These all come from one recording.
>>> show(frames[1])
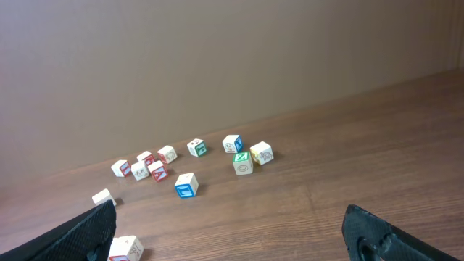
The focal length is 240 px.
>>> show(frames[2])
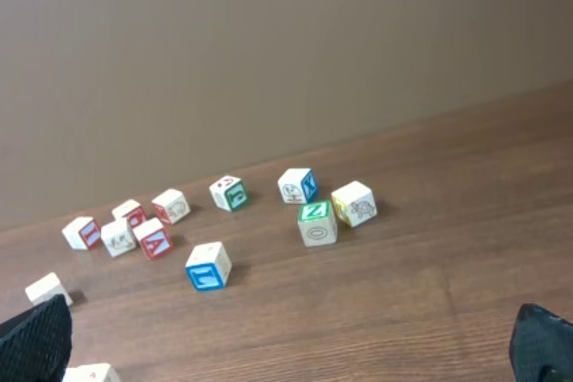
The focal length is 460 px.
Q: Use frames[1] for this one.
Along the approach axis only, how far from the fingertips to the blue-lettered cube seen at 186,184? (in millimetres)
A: About 265 mm.
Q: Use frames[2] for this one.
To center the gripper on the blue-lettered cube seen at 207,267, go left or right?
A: Left.
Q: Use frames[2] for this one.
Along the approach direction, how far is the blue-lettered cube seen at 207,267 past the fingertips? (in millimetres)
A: About 265 mm.
